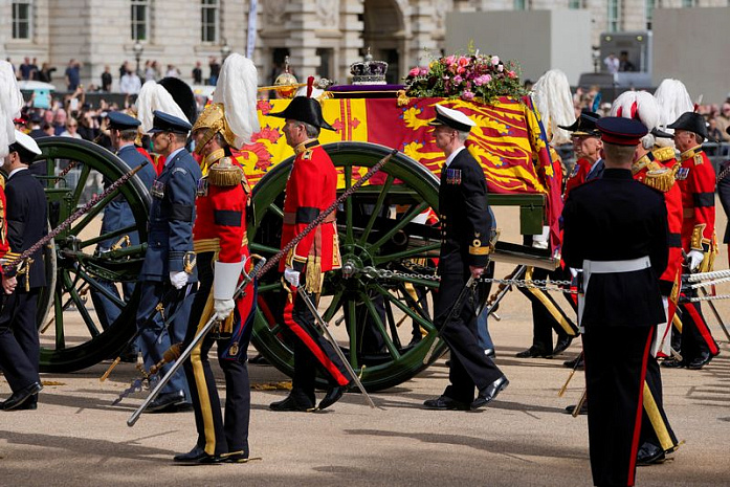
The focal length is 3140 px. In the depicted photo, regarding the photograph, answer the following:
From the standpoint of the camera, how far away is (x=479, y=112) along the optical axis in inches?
683

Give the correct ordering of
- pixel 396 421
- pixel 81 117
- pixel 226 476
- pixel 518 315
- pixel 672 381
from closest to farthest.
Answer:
pixel 226 476 → pixel 396 421 → pixel 672 381 → pixel 518 315 → pixel 81 117

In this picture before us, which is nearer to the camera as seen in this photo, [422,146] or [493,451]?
[493,451]

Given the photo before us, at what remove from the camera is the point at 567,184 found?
1989 centimetres

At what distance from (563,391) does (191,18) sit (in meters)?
58.2

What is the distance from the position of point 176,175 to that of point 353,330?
186 centimetres

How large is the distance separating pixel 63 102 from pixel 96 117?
669 cm

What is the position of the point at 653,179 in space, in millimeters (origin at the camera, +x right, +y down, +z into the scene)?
(1359, -301, 14805)

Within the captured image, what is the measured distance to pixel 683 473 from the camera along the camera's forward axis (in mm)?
13102

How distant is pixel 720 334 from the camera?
22578 millimetres

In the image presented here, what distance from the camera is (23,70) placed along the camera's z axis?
2530 inches

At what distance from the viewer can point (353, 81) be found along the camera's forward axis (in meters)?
18.9

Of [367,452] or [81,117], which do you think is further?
[81,117]

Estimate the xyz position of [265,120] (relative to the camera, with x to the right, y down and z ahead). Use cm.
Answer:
(-57, -71, 1808)

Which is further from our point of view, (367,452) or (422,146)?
(422,146)

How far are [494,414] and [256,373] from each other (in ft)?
10.1

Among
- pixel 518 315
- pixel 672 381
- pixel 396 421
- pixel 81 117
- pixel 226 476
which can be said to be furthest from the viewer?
pixel 81 117

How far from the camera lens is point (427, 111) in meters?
17.6

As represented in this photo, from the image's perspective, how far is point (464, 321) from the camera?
16047mm

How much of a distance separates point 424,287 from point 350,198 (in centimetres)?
206

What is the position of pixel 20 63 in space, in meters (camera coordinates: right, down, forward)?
(-7.47, -3.90, 68.00)

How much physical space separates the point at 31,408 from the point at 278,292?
6.87ft

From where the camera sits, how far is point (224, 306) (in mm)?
13125
